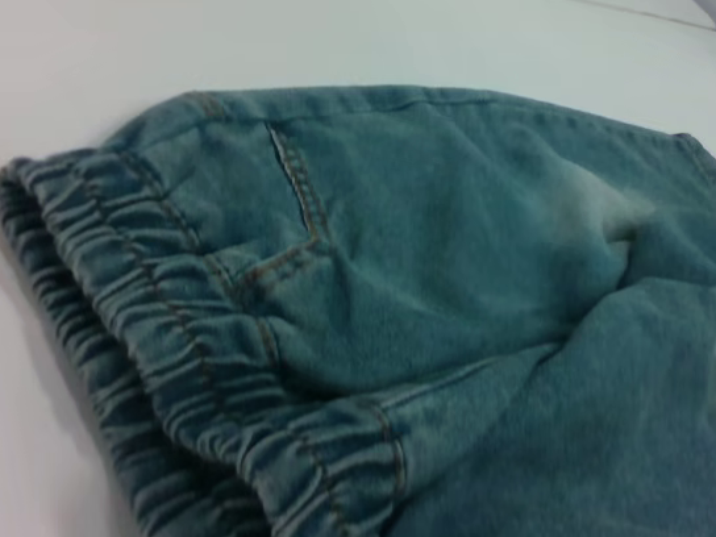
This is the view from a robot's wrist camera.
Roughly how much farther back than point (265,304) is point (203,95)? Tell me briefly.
Looks like 2.4 inches.
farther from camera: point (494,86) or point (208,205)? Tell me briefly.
Farther: point (494,86)
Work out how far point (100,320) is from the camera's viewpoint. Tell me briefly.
About 9.0 inches.
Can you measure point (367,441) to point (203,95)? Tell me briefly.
About 6.2 inches apart.
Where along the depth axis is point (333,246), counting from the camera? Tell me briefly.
Estimated at 11.6 inches.
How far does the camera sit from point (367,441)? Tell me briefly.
That's 9.0 inches.
